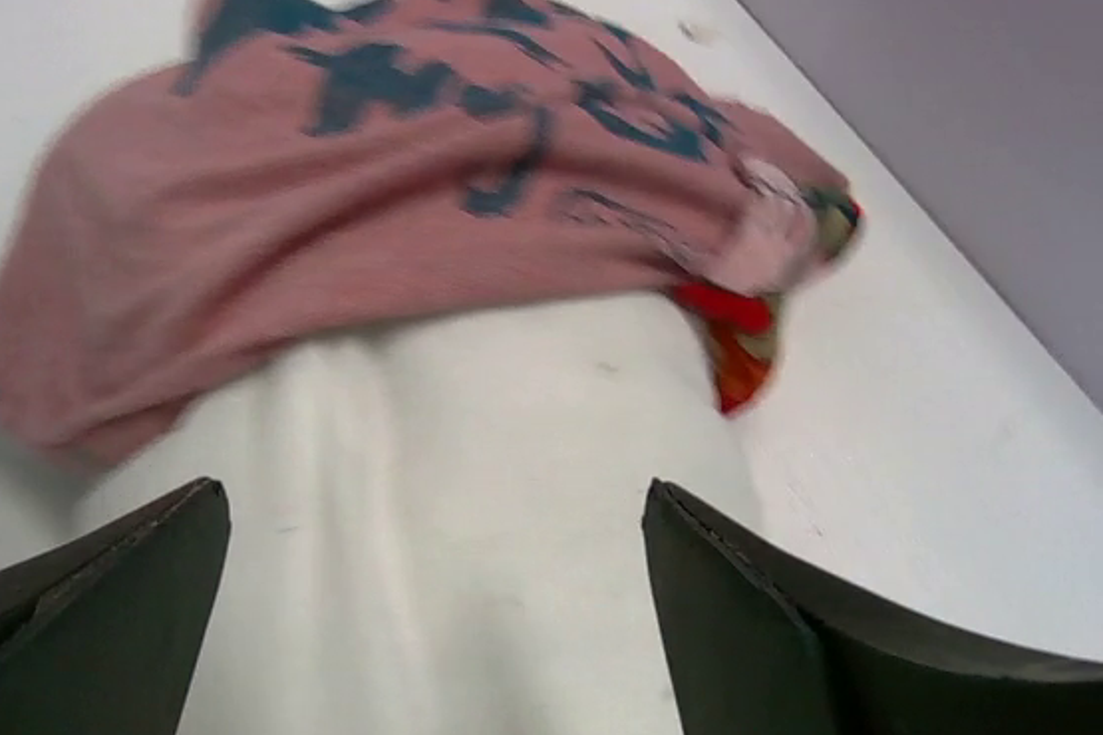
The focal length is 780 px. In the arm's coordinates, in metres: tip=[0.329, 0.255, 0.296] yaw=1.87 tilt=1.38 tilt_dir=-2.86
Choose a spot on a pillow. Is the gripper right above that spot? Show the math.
Pillow: pixel (428, 600)
Going straight down, the gripper lands at: (429, 627)
Gap right in the image ≈ -0.001 m
Gap up in the image ≈ 0.008 m
Image right, in the arm's axes = (cos(yaw), sin(yaw)) = (cos(1.87), sin(1.87)) = (-0.295, 0.956)
Image up, in the arm's axes = (-sin(yaw), cos(yaw)) = (-0.956, -0.295)
Move = gap right * image right + gap up * image up = -0.001 * (-0.295, 0.956) + 0.008 * (-0.956, -0.295) = (-0.007, -0.003) m
Target = tip + move = (0.329, 0.255) + (-0.007, -0.003) = (0.322, 0.252) m
Length of the move = sqrt((-0.007)^2 + (-0.003)^2) = 0.008 m
Lined up (within 0.02 m)? 0.008 < 0.02, so yes
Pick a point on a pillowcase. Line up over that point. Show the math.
Pillowcase: pixel (326, 183)
Going straight down, the gripper lands at: (429, 627)
Gap right in the image ≈ -0.044 m
Gap up in the image ≈ 0.165 m
Image right, in the arm's axes = (cos(yaw), sin(yaw)) = (cos(1.87), sin(1.87)) = (-0.295, 0.956)
Image up, in the arm's axes = (-sin(yaw), cos(yaw)) = (-0.956, -0.295)
Move = gap right * image right + gap up * image up = -0.044 * (-0.295, 0.956) + 0.165 * (-0.956, -0.295) = (-0.145, -0.091) m
Target = tip + move = (0.329, 0.255) + (-0.145, -0.091) = (0.184, 0.164) m
Length of the move = sqrt((-0.145)^2 + (-0.091)^2) = 0.171 m
Lined up before moving (within 0.02 m)? 0.171 >= 0.02, so no
